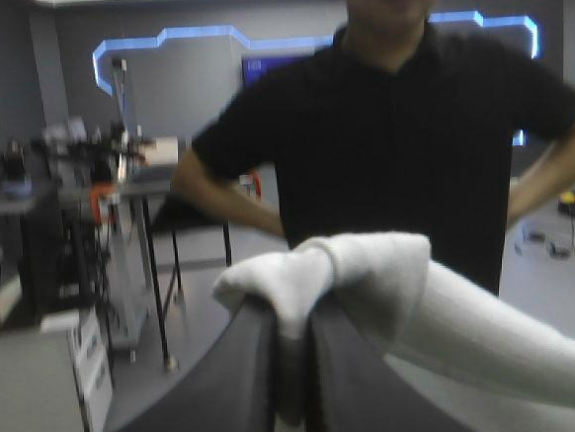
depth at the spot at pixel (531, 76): 0.71 m.
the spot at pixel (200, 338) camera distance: 2.86 m.
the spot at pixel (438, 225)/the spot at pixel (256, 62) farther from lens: The spot at pixel (256, 62).
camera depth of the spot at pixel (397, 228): 0.73 m.
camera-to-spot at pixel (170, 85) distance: 4.20 m.
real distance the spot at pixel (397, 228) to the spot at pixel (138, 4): 4.15 m.
